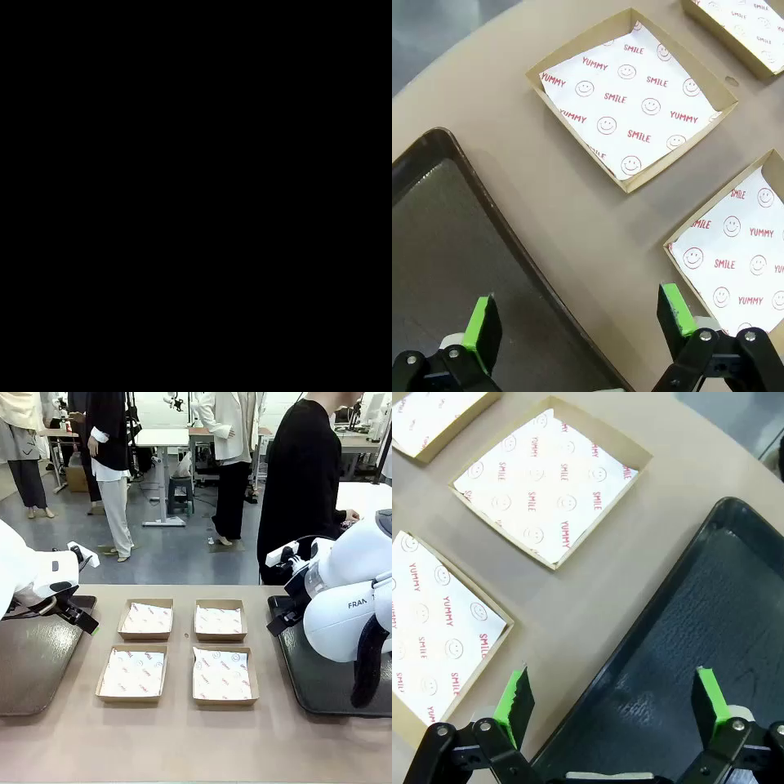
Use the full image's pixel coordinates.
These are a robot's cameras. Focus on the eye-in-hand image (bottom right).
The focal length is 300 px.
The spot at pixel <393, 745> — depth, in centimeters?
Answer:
21.4 centimeters.
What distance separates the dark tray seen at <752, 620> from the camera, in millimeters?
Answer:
256 millimeters.
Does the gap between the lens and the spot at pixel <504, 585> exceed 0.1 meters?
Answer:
Yes.
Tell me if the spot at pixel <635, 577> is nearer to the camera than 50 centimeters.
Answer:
Yes.
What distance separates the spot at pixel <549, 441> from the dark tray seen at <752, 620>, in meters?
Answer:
0.271 meters.
